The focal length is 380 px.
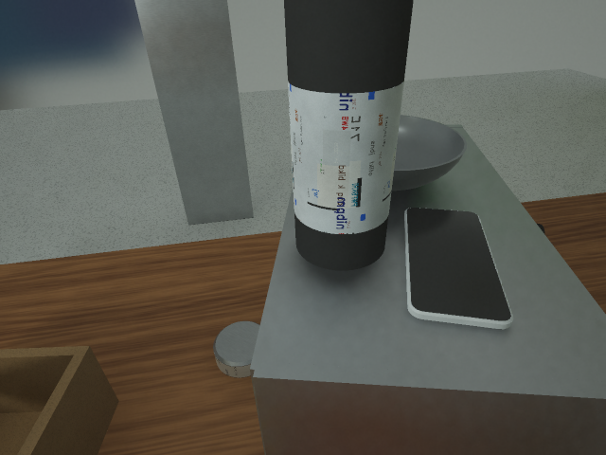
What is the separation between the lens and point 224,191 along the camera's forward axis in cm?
200.6

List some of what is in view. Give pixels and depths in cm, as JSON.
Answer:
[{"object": "phone", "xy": [453, 270], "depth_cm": 32.2}, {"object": "can", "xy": [236, 348], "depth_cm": 55.9}]

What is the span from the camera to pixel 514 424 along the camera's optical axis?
25.5 centimetres

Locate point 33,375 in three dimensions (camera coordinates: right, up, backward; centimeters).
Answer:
(-34.0, -18.7, -47.5)

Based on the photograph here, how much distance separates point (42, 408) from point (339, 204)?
1.688ft

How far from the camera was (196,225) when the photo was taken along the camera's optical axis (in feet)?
6.834

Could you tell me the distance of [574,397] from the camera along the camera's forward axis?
23.4 centimetres

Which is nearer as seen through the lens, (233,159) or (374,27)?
(374,27)

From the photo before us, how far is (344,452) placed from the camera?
29.7cm

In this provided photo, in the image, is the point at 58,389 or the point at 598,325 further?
the point at 58,389

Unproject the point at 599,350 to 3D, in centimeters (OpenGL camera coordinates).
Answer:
(20.6, -8.5, -26.1)

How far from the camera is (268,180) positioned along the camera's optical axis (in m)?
2.505

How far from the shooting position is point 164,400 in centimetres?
53.1

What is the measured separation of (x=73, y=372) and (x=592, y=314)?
51.8cm

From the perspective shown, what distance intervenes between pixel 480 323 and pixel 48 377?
0.510m

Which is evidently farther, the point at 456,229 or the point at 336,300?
the point at 456,229

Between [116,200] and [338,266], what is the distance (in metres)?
2.339

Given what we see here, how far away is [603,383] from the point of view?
0.240 meters
